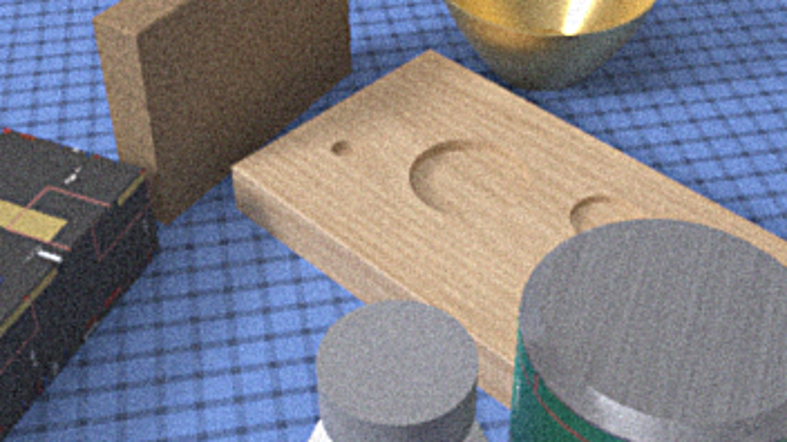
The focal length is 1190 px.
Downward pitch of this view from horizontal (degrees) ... 43°
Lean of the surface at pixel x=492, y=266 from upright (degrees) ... 90°
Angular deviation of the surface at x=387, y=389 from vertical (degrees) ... 90°
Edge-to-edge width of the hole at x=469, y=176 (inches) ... 2 inches
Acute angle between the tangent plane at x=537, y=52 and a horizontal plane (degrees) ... 67°
